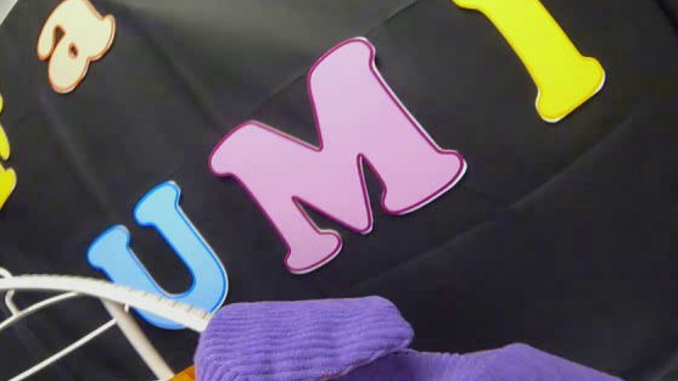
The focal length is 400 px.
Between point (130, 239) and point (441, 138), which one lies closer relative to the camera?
point (441, 138)

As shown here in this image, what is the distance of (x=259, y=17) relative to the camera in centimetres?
54.2

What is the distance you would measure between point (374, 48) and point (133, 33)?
43.3 centimetres

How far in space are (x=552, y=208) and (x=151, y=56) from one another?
690 millimetres

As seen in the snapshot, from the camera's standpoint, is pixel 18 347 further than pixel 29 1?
Yes

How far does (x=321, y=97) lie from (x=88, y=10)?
545mm

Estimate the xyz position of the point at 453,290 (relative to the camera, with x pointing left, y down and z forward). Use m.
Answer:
(-0.172, 0.159, 0.533)

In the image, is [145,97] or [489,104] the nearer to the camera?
[489,104]

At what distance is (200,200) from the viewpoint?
1.951 ft

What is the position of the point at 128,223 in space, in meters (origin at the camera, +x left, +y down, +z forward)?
(0.376, 0.071, 0.628)

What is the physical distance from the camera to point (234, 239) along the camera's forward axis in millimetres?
591

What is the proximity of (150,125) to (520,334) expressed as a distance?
28.23 inches

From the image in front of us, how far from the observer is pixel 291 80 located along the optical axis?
21.44 inches

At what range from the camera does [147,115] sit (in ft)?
1.96

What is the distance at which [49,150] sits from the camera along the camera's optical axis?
2.119 ft

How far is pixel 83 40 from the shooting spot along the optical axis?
23.72 inches

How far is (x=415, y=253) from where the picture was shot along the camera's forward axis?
539mm
